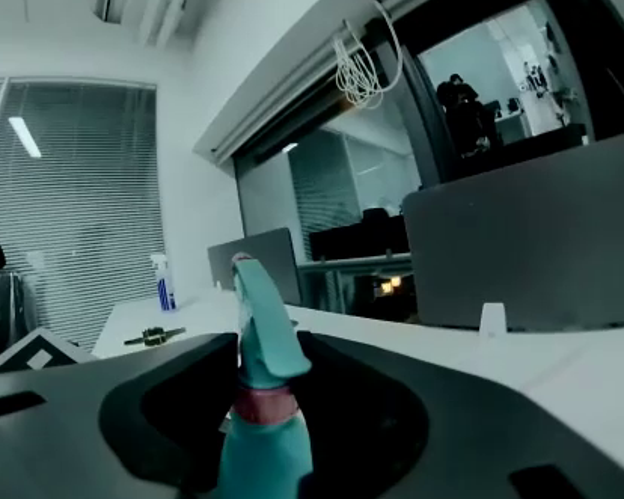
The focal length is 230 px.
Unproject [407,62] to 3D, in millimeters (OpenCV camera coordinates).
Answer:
(370, -640, 645)

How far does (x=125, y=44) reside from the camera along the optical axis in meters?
0.986

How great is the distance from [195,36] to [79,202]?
1.664 meters

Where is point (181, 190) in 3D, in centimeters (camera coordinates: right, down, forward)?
(-90.2, -40.2, 138.2)

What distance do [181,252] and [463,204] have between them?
5.032 ft

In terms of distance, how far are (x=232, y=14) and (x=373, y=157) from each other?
47.25 inches

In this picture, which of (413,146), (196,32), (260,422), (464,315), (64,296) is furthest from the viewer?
(196,32)

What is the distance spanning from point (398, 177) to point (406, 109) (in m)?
0.450

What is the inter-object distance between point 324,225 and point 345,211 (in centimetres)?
25.3

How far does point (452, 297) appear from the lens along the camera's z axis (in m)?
0.368

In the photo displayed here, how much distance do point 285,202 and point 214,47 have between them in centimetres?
123.9

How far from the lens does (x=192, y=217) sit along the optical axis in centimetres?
143.5

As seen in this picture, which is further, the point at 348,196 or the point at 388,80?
the point at 348,196

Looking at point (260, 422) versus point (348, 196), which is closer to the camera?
point (260, 422)

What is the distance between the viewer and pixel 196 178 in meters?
1.457

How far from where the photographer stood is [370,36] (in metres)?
0.679

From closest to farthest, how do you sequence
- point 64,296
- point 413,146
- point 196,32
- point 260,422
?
point 260,422 < point 413,146 < point 64,296 < point 196,32

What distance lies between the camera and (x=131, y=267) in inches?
45.77

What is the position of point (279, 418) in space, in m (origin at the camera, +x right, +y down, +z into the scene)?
(-0.011, 0.071, 0.085)

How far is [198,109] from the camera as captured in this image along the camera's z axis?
1.295m

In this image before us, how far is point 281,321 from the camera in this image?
0.094 metres

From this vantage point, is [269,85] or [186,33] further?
[186,33]

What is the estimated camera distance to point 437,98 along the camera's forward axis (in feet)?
2.425
